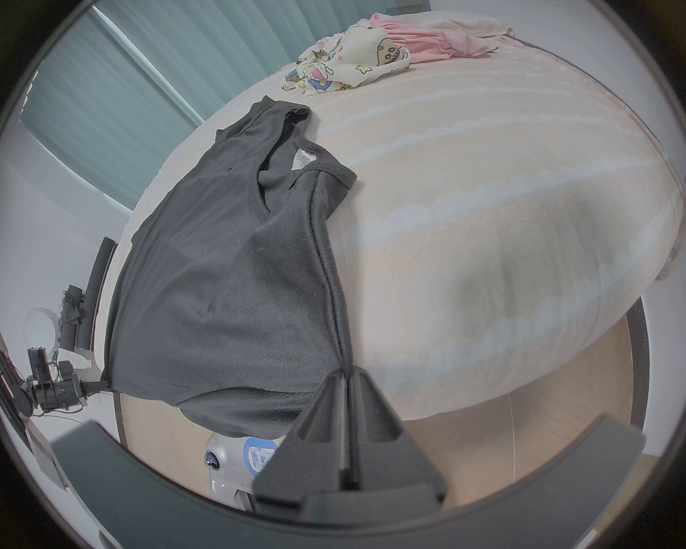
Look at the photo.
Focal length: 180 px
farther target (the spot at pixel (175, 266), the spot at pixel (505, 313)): the spot at pixel (175, 266)
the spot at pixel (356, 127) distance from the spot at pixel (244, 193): 13.1 cm
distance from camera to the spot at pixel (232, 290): 11.8 cm
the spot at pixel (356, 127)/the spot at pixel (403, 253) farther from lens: the spot at pixel (356, 127)
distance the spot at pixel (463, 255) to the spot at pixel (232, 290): 14.6 cm
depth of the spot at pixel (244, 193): 16.1 cm
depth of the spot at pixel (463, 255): 8.6 cm
